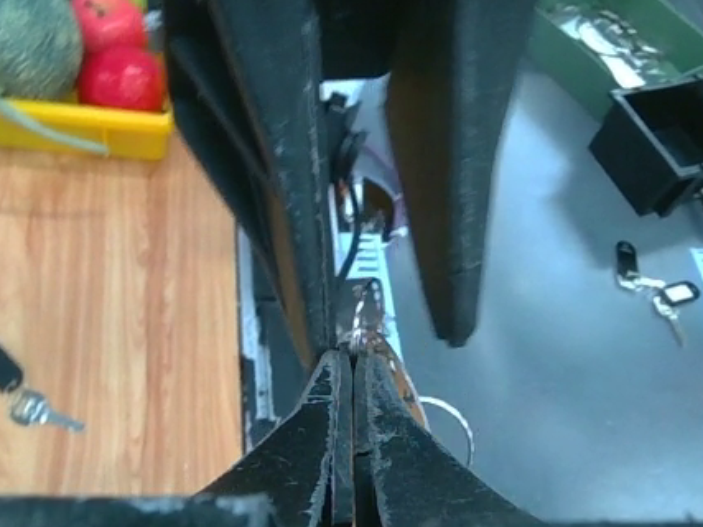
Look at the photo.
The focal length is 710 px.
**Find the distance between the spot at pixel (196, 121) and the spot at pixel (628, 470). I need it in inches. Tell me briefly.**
From the spot at pixel (196, 121) to the spot at pixel (628, 470) it is 20.5 inches.

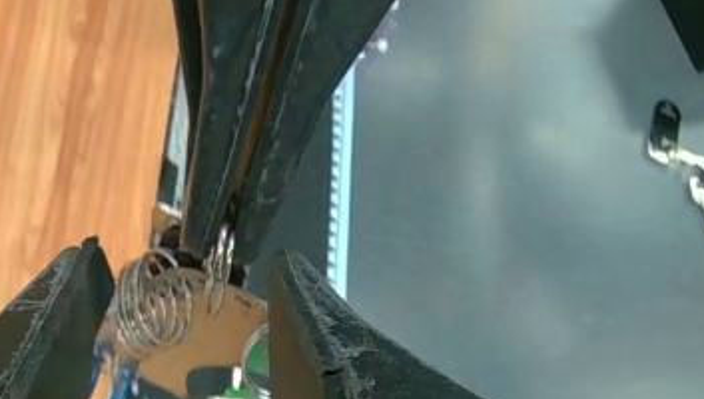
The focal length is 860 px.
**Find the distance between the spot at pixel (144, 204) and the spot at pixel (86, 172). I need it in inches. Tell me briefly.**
From the spot at pixel (144, 204) to the spot at pixel (86, 172) it is 1.8 inches.

